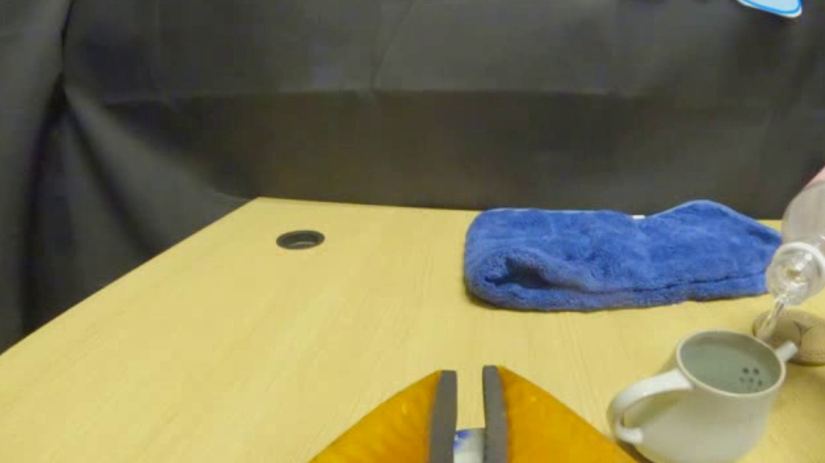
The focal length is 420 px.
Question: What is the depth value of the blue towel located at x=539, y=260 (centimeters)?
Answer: 36.0 cm

